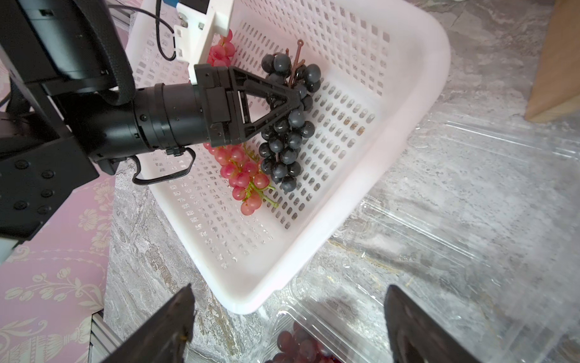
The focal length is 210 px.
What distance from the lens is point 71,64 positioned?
0.136 metres

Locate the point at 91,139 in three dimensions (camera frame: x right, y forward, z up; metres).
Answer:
(-0.157, 0.165, 0.031)

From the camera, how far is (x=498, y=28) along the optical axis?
194mm

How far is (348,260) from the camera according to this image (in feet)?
0.841

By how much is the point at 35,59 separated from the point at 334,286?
0.313 metres

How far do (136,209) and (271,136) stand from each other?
0.397 metres

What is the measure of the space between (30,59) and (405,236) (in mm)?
320

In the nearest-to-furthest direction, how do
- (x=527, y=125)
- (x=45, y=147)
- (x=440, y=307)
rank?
(x=45, y=147) < (x=527, y=125) < (x=440, y=307)

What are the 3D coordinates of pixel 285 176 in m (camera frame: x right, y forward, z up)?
(-0.006, 0.276, 0.007)

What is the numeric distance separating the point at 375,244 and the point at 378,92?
153 mm

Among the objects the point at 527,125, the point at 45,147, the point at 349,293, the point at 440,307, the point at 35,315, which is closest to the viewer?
the point at 45,147

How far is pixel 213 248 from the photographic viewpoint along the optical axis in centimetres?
23.6

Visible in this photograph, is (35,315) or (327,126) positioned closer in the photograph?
(327,126)

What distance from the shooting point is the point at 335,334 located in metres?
0.264

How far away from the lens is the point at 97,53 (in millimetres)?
144

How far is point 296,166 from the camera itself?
274mm

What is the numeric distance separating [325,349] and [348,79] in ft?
0.972

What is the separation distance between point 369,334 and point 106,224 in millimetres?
664

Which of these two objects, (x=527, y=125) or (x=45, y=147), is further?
(x=527, y=125)

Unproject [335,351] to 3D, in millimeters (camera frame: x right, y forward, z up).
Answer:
(54, 264, -189)

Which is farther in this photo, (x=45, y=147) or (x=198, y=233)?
(x=198, y=233)

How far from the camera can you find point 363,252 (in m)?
0.248

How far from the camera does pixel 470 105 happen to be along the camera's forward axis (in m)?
0.203
